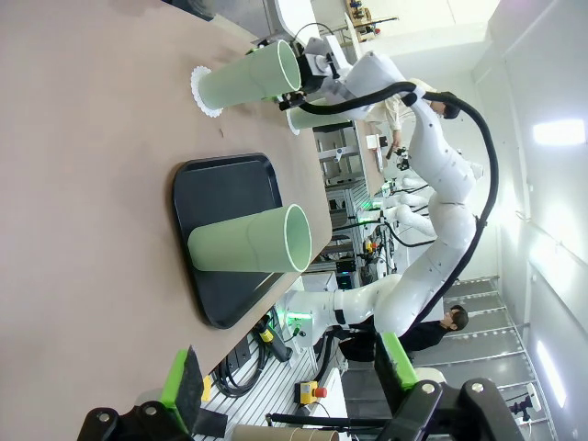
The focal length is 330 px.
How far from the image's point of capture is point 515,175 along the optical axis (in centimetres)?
358.5

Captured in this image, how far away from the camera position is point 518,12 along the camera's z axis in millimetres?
2504

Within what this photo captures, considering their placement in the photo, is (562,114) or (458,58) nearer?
(562,114)

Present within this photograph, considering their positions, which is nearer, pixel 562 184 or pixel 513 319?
pixel 562 184

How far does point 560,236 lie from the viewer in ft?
8.686

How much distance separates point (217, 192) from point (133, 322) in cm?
26.2

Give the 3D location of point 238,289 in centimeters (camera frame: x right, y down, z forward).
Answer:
(-8.7, 10.7, 56.7)

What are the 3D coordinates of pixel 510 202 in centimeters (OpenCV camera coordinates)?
(302.6, -34.5, 384.8)

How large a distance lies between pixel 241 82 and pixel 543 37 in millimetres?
3586

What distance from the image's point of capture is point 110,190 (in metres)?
0.338

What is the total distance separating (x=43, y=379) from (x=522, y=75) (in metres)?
4.396

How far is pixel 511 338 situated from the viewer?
3589 millimetres

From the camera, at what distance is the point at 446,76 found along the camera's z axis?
423.5 cm

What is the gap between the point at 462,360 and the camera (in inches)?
139.47

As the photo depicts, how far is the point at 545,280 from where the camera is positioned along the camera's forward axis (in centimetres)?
301.1

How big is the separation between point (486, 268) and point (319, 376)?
4.352 metres

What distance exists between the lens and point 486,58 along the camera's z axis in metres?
3.598

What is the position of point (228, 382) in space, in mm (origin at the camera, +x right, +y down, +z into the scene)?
(-141, 362, 716)

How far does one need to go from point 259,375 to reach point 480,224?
672 mm

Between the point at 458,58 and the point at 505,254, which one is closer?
the point at 458,58

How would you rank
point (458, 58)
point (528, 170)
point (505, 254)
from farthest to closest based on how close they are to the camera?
point (505, 254)
point (458, 58)
point (528, 170)

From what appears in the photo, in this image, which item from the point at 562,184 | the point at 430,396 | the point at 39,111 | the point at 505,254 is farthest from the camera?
the point at 505,254

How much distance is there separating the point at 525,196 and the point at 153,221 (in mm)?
4331
